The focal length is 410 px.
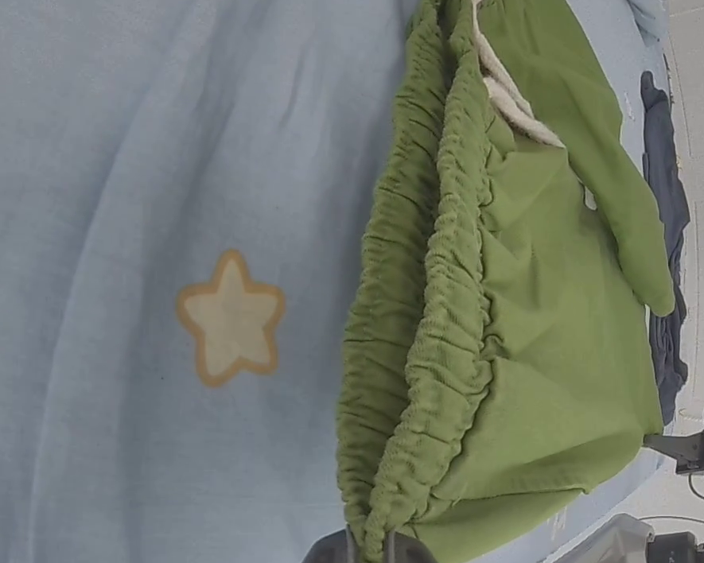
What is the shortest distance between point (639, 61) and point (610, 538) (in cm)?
81.2

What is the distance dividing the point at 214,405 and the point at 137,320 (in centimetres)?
3.2

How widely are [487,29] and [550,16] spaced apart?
0.269ft

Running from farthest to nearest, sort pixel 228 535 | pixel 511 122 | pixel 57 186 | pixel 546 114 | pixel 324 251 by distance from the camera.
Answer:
pixel 546 114
pixel 511 122
pixel 324 251
pixel 228 535
pixel 57 186

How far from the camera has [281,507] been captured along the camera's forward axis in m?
0.121

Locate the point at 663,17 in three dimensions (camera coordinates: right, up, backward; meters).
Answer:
(0.680, 0.608, -0.696)

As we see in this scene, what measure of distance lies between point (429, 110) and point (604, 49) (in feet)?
1.578

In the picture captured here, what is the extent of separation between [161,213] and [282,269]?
4.1 cm

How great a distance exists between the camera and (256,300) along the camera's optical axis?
123mm

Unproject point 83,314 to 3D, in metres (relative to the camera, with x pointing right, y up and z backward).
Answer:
(-0.064, -0.007, -0.089)

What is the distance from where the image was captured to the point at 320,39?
145 mm

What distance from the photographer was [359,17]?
159 millimetres

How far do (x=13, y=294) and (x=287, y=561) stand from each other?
114 mm

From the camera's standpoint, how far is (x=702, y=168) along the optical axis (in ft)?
2.789

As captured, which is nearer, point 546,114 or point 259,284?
point 259,284

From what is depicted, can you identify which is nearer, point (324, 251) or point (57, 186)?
point (57, 186)

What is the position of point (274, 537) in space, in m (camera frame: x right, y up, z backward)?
(-0.026, -0.082, -0.118)

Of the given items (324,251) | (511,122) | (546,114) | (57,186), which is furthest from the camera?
(546,114)

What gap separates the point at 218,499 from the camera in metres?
0.107

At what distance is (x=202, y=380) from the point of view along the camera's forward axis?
109 mm

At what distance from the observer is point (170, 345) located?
104 millimetres

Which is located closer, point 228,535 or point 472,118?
point 228,535

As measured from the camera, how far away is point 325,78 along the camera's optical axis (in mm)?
146
